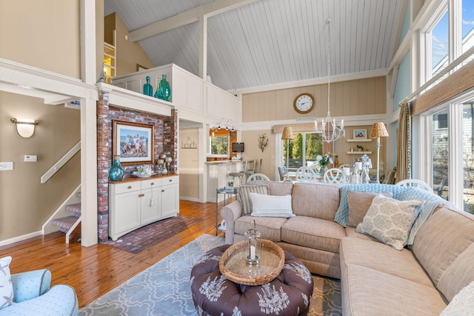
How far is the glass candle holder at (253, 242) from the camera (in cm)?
182.4
